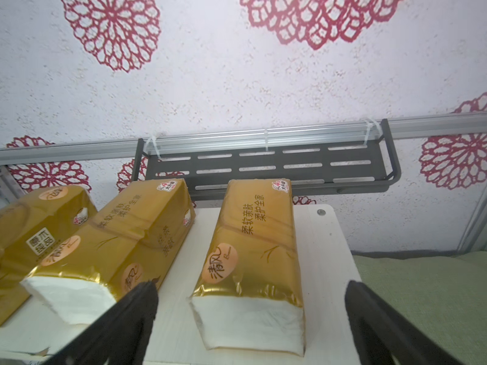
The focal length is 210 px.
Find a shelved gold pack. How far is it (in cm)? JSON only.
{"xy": [246, 299], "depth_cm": 13.9}
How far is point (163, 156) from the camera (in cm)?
45.2
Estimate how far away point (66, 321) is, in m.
0.21
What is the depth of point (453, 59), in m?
0.36
